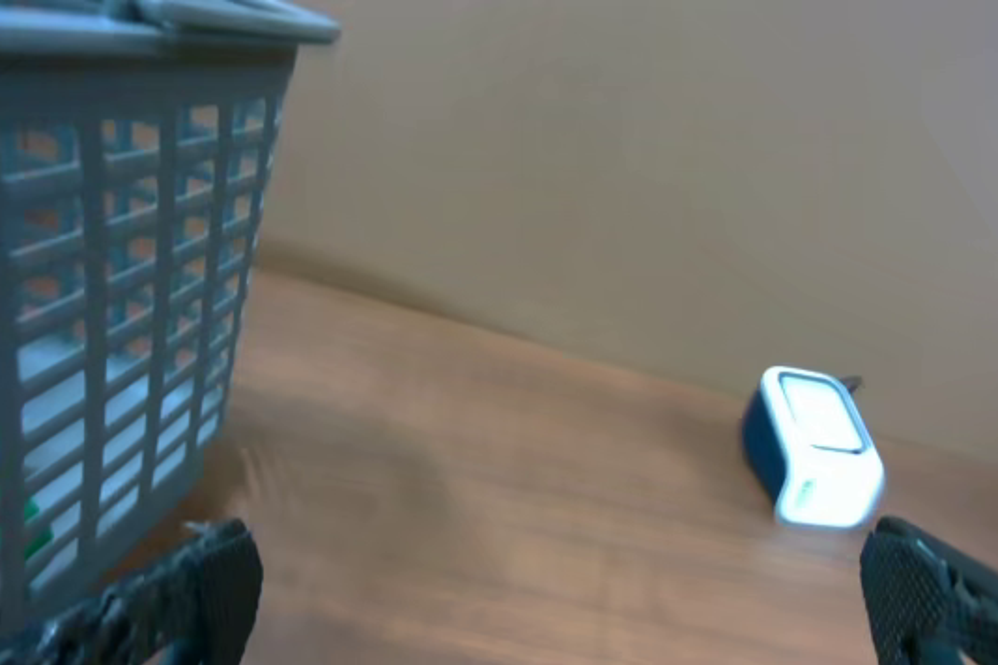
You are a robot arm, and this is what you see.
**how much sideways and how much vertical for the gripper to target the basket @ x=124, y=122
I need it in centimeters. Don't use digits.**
Fourteen centimetres left, five centimetres up

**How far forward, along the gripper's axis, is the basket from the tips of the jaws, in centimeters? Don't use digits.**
Fourteen centimetres

